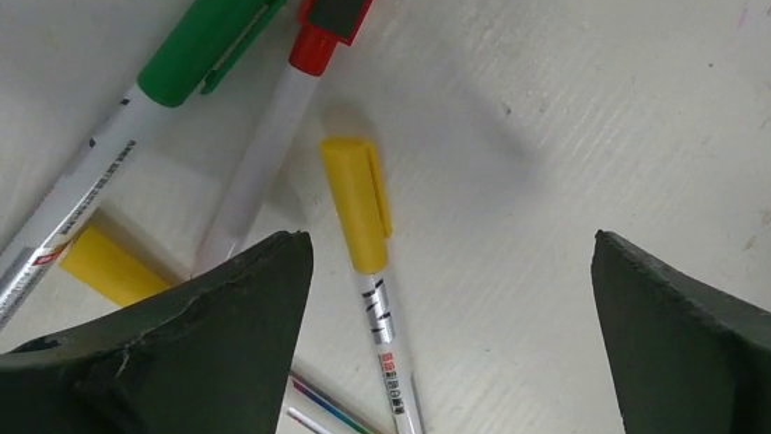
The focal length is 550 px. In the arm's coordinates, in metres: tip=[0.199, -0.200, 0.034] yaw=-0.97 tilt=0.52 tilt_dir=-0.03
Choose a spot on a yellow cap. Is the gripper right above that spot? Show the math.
Yellow cap: pixel (350, 157)
Going straight down, the gripper lands at: (428, 208)
Offset right in the picture ≈ -0.023 m
Offset up in the picture ≈ 0.023 m
Picture right, in the arm's axes = (cos(yaw), sin(yaw)) = (cos(-0.97), sin(-0.97)) = (0.565, -0.825)
Picture up, in the arm's axes = (-sin(yaw), cos(yaw)) = (0.825, 0.565)
Move = offset right × picture right + offset up × picture up = -0.023 × (0.565, -0.825) + 0.023 × (0.825, 0.565) = (0.006, 0.032) m
Target = tip + move = (0.199, -0.200) + (0.006, 0.032) = (0.205, -0.168) m
Length of the move = √(0.006² + 0.032²) = 0.033 m
Lined up (within 0.02 m)? 0.033 ≥ 0.02, so no
